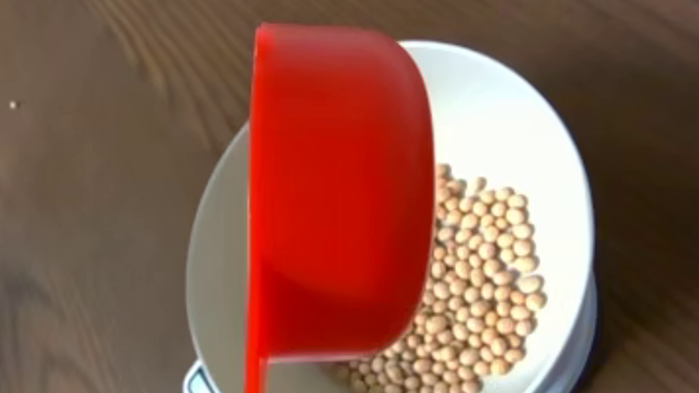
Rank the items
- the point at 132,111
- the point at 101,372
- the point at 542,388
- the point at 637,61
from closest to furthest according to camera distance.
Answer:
the point at 542,388 → the point at 637,61 → the point at 101,372 → the point at 132,111

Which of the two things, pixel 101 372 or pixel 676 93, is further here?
pixel 101 372

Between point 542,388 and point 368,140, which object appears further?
point 542,388

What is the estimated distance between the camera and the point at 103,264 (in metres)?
0.46

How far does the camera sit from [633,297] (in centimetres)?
28.9

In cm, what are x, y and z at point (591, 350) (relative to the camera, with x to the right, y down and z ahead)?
(10.2, 6.7, 28.9)

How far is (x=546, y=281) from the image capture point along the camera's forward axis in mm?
266

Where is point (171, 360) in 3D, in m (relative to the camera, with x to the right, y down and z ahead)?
(-0.117, 0.107, 0.400)

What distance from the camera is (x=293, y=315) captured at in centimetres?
9.1

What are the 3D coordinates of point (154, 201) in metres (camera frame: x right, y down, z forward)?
(-0.144, 0.003, 0.455)

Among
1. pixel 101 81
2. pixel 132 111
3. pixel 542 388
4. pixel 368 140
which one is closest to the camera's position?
pixel 368 140

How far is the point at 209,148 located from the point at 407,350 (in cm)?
22.7

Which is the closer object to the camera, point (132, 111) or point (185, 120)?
point (185, 120)

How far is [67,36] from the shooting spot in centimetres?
58.8

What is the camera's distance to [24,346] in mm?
484

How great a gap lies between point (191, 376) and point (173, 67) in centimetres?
24.5

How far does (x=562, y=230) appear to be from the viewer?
0.863 feet

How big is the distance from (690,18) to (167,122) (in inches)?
12.89

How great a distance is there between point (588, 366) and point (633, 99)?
0.12 meters

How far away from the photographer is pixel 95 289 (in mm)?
460

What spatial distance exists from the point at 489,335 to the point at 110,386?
11.07 inches

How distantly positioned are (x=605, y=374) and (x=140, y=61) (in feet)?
1.34

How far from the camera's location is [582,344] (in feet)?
0.91
